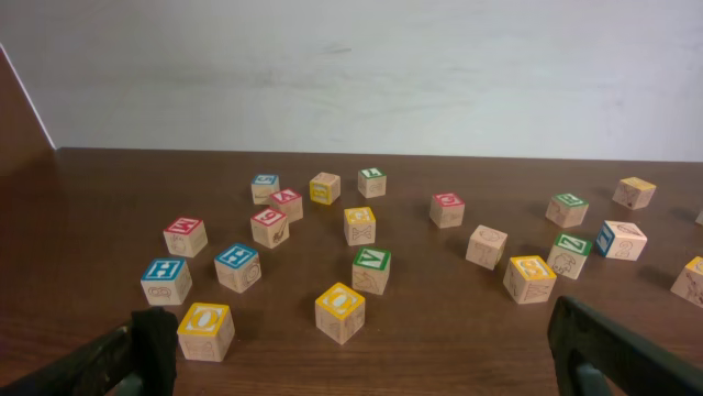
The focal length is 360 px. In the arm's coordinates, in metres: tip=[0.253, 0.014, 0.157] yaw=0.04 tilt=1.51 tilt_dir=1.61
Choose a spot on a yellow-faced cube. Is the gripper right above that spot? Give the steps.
Yellow-faced cube: at (531, 276)
Where the gripper would land: below the picture
Gap right in the picture ≈ 0.166 m
Gap up in the picture ≈ 0.178 m
Picture right, in the arm's axes = (cos(yaw), sin(yaw)) = (cos(0.04), sin(0.04)) = (0.999, 0.040)
Picture up, in the arm's axes = (-sin(yaw), cos(yaw)) = (-0.040, 0.999)
Move = gap right × picture right + gap up × picture up = 0.166 × (0.999, 0.040) + 0.178 × (-0.040, 0.999) = (0.159, 0.184) m
New position = tip + move = (0.253, 0.014) + (0.159, 0.184) = (0.412, 0.198) m
Length of the move = √(0.159² + 0.184²) = 0.243 m
Lined up (within 0.02 m)? 0.243 ≥ 0.02, so no
